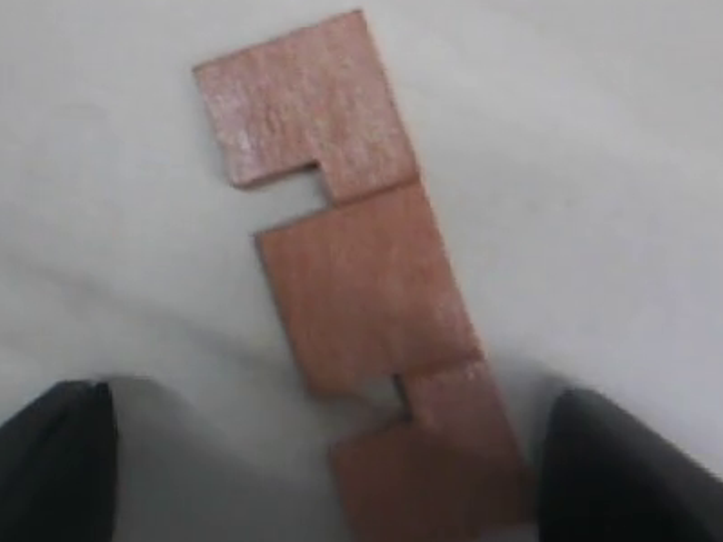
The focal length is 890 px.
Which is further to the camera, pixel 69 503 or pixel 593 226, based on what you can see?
pixel 593 226

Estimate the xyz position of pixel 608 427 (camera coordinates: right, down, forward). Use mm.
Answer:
(28, 18, 104)

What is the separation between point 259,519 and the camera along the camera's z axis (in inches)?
4.99

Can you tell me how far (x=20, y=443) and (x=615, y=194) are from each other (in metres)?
0.083

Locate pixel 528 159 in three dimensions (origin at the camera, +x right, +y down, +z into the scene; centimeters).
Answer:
(2.4, -1.6, 12.6)

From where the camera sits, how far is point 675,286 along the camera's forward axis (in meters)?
0.126

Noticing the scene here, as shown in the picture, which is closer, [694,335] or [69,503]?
[69,503]

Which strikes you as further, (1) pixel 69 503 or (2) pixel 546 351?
(2) pixel 546 351

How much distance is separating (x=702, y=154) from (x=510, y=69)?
1.14 inches

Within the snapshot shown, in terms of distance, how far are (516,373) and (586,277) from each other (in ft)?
0.055

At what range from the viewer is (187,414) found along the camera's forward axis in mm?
127

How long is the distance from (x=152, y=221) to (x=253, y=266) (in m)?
0.016

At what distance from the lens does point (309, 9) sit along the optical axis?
0.415 feet

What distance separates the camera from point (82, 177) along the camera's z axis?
0.415 ft

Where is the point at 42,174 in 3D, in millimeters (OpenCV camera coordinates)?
(-46, -14, 127)

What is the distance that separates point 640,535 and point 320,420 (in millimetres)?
49

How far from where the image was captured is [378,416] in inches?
4.97

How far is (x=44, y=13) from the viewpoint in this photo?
0.416ft

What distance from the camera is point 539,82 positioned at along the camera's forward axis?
0.413 feet

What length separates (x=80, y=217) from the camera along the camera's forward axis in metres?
0.127

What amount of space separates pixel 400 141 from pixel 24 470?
0.215ft
